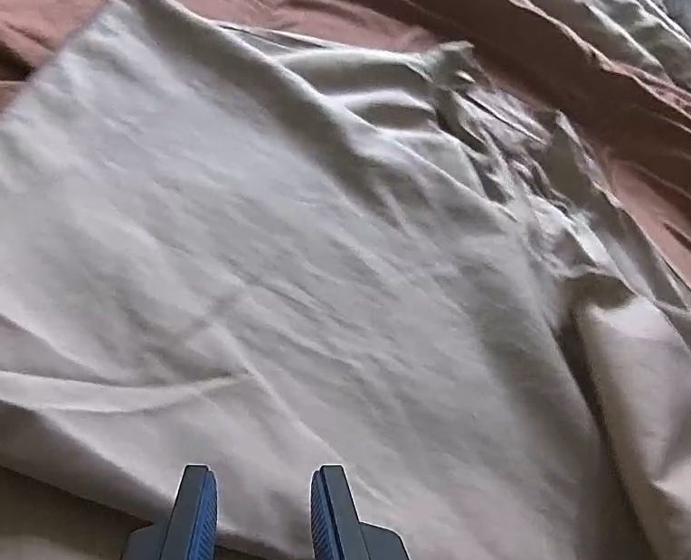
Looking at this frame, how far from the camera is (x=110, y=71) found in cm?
24.8

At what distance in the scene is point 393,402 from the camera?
0.698ft

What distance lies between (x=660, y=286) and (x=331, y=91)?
1.065 ft

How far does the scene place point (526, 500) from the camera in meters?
0.213

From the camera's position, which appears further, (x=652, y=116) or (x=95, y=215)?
(x=652, y=116)

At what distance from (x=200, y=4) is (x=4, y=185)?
267 millimetres

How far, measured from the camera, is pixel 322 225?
0.258 metres

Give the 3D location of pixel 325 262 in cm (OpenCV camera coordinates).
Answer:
(-0.9, -0.8, 24.3)

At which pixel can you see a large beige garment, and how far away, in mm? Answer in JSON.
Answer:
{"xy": [219, 271], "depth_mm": 210}

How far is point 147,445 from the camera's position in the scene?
0.149 metres

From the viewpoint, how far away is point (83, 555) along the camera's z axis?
12.3 cm

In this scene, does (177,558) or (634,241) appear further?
(634,241)

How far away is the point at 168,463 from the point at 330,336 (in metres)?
0.088

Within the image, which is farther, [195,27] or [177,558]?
[195,27]

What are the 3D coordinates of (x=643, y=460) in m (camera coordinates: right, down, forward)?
(0.149, 0.082, 0.233)

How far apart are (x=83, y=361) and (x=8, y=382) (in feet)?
0.093

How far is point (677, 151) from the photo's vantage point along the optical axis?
64.0cm

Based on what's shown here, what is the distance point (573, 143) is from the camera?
1.506ft
